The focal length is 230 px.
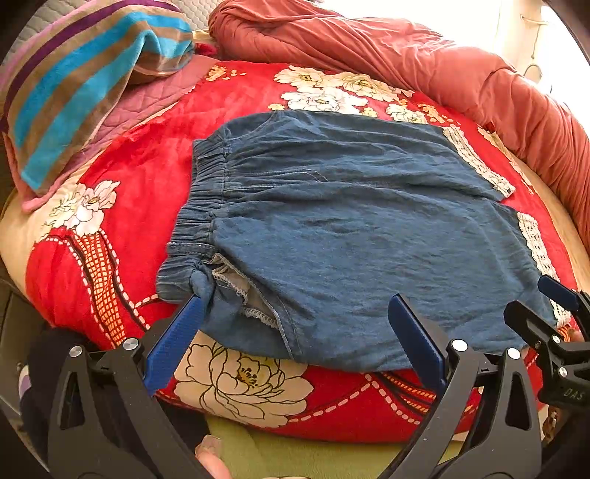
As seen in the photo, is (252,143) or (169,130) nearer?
(252,143)

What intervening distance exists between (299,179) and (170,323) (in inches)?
6.92

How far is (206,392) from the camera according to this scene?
12.0cm

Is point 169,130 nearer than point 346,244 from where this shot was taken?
No

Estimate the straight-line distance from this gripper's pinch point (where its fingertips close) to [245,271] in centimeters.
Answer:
3.3

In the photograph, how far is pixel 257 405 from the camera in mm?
119

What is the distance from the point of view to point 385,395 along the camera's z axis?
0.399 ft

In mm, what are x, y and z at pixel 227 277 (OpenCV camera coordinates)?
(-43, 26, 139)

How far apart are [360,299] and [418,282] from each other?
5.8 cm

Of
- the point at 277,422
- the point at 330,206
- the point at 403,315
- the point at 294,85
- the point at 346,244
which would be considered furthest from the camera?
the point at 294,85

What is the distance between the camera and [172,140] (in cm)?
27.1

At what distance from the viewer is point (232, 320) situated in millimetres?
129

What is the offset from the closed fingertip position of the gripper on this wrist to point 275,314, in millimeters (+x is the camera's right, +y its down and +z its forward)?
(-11, 10, -4)

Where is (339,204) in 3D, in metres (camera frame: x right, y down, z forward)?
(0.041, -0.029, 0.203)

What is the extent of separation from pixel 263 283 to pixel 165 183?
173 millimetres

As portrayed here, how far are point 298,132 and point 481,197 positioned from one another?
0.28 m

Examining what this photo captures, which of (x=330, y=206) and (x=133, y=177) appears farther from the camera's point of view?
(x=133, y=177)

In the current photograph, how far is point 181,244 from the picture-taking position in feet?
0.50

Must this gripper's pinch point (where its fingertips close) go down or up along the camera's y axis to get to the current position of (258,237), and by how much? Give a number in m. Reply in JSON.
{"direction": "up", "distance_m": 0.034}

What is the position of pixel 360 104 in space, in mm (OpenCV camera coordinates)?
(127, -254, 372)

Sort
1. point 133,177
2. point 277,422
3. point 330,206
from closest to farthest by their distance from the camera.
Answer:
point 277,422
point 330,206
point 133,177

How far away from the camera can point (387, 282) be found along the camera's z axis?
0.526 ft

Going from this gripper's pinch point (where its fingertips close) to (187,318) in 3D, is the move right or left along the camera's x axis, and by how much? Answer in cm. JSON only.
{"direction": "left", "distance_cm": 4.7}

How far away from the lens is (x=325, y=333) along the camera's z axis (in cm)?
12.7

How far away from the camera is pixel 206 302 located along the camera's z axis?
0.422 ft

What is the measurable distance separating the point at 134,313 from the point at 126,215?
0.11 m

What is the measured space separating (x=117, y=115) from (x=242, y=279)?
1.531ft
